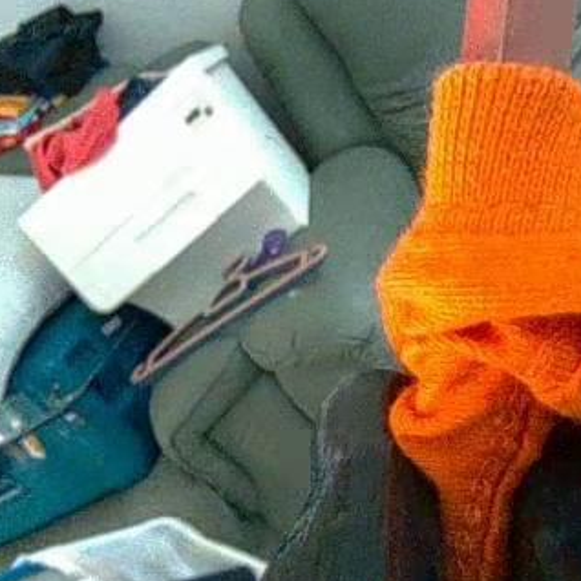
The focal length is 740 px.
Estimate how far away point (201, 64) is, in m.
1.088
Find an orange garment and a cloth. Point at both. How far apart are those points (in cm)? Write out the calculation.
Orange garment: at (545, 293), depth ≈ 6.3 cm
Cloth: at (81, 137), depth ≈ 108.4 cm
Gap in the image plane ≈ 58.9 cm
Depth gap = 108.4 − 6.3 = 102.1 cm
Total distance = √(gap in the image plane² + depth gap²) = √(58.9² + 102.1²) = 117.9 cm
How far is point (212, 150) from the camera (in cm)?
109.0
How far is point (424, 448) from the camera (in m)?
0.071
